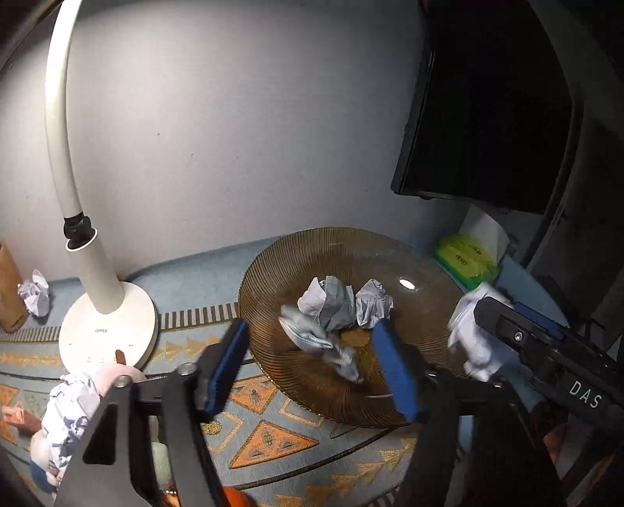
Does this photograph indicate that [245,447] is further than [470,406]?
Yes

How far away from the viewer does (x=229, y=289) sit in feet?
1.038

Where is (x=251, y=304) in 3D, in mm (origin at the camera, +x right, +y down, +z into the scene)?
(-59, 45, 236)

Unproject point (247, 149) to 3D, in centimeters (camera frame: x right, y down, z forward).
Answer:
(-7.6, -13.7, 26.7)

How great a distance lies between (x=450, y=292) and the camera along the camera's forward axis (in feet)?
0.907

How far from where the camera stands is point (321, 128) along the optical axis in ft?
0.929

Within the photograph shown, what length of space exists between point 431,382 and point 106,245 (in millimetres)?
381

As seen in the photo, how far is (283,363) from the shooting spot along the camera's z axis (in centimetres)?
21.7

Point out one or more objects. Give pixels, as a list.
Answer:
- white desk lamp (105,328)
- brown ribbed glass bowl (273,374)
- blue checked bow hair clip (312,339)

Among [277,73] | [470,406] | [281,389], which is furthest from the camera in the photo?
[277,73]

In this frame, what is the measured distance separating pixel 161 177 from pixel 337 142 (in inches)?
9.37

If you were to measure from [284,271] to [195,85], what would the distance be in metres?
0.256

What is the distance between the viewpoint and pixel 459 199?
1.012ft

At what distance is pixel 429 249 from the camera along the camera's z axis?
0.490 metres

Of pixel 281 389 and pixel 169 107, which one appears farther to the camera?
pixel 169 107

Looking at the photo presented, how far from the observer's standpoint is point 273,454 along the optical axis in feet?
0.539

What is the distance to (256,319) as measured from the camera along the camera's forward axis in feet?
0.757

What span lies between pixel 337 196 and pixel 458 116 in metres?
0.218
